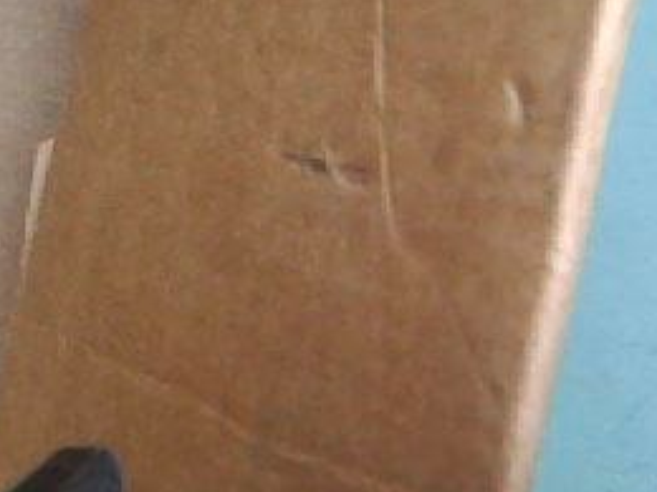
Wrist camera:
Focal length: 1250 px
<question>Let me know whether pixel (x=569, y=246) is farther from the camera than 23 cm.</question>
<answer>no</answer>
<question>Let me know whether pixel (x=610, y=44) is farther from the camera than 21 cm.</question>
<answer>no</answer>
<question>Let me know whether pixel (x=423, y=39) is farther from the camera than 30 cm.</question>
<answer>no</answer>
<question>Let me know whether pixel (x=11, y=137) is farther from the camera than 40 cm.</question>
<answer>no</answer>
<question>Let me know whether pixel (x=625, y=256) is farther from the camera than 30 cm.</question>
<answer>no</answer>
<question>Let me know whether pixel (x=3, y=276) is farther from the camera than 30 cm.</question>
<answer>no</answer>
